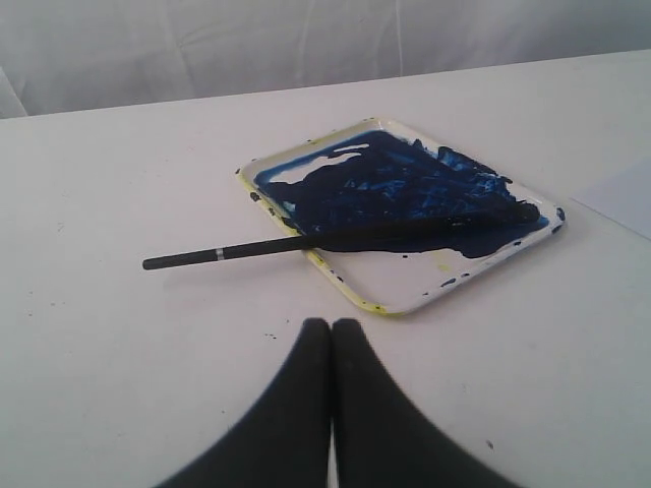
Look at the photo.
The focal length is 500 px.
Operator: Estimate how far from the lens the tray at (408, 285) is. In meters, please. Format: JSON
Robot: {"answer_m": 0.354}
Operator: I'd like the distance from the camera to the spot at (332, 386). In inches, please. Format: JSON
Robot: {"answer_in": 4.0}
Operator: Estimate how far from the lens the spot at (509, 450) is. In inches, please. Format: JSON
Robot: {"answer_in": 9.9}
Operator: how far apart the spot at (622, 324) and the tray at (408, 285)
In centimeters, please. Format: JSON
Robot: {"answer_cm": 13.2}
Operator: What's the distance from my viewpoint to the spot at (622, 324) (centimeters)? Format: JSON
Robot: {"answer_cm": 31.0}
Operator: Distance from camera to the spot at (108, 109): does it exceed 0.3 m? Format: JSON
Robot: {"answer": true}
